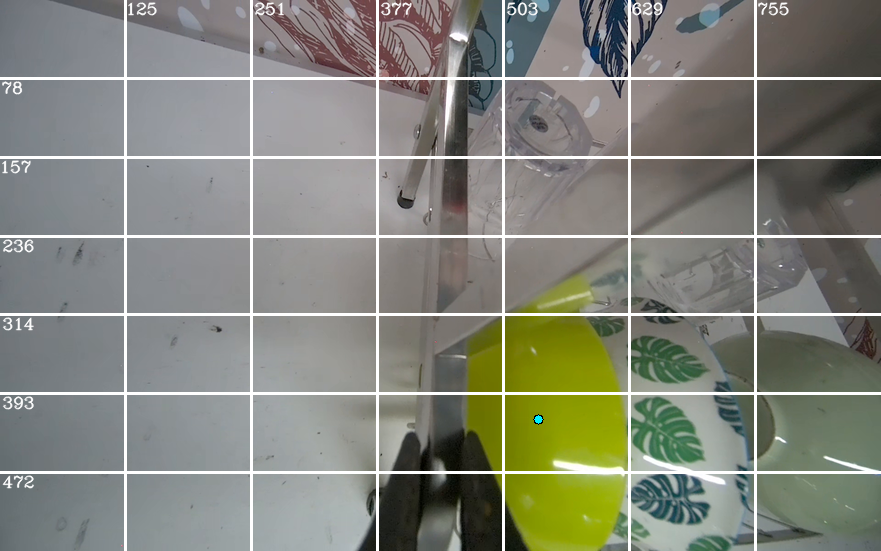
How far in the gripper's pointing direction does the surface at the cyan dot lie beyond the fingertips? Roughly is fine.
18 millimetres

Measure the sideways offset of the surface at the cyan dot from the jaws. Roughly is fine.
right: 38 millimetres

